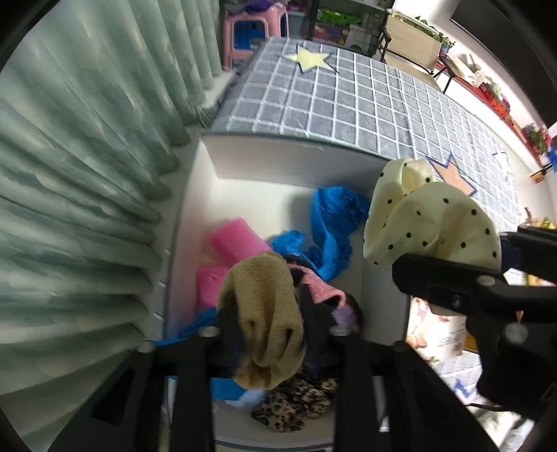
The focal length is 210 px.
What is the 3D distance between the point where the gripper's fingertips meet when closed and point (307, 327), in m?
0.05

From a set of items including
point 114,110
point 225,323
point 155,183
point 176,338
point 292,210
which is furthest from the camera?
point 155,183

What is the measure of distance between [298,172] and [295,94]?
17.6cm

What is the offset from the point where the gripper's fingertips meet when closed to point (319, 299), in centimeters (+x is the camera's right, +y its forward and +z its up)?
(3.8, 3.8, -1.6)

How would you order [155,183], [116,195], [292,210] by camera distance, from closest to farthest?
[292,210]
[116,195]
[155,183]

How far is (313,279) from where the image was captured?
17.9cm

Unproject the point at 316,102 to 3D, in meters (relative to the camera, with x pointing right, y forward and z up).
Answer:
(0.070, 0.293, 0.219)

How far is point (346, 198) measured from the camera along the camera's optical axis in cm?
22.7

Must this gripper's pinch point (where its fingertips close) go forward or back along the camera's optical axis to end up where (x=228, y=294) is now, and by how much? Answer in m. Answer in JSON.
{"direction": "back", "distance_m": 0.030}

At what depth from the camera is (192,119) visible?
0.85m

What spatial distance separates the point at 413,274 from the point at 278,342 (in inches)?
2.44

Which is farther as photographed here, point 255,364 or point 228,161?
point 228,161

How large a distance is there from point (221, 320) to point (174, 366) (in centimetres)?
3.0

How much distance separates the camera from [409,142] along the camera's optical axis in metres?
0.29

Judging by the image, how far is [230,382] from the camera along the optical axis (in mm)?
144

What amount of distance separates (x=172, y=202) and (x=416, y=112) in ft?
2.91

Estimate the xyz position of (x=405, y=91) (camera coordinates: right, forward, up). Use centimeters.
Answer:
(28.7, 31.7, 31.6)

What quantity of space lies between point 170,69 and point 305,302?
2.844 ft

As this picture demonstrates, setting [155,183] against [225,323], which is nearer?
[225,323]

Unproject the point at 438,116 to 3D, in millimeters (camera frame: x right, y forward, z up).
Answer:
(368, 312, 269)

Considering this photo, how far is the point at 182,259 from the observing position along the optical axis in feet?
0.55

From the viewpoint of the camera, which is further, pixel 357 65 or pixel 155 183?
pixel 155 183

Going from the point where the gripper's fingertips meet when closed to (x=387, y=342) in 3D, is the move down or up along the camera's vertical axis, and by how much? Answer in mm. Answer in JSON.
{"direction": "down", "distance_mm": 65}

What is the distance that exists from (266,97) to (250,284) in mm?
310

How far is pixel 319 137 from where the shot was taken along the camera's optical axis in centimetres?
28.0

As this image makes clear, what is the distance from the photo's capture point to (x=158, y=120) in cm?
63.5

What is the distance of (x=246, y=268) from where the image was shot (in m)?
0.10
